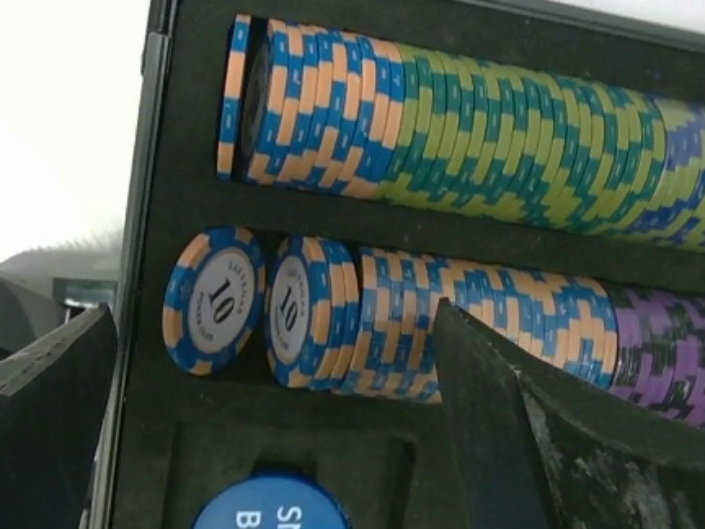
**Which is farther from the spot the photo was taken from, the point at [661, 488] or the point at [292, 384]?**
point at [292, 384]

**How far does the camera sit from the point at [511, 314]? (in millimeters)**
164

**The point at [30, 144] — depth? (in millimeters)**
191

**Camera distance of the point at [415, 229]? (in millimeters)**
169

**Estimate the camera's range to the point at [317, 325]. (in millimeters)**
153

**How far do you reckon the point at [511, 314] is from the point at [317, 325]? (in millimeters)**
49

